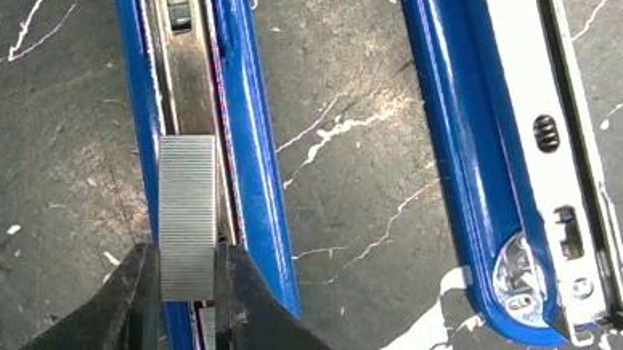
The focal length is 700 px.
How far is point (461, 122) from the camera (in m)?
0.173
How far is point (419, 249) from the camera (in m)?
0.189
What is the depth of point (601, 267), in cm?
15.9
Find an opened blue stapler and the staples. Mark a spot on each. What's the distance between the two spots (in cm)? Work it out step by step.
Opened blue stapler: pixel (490, 26), depth ≈ 15.1 cm
Staples: pixel (188, 206), depth ≈ 14.5 cm
Offset in the image plane ≈ 7.6 cm
Depth offset = 15.1 - 14.5 = 0.6 cm
Distance = sqrt(offset in the image plane^2 + depth offset^2) = sqrt(7.6^2 + 0.6^2) = 7.6 cm
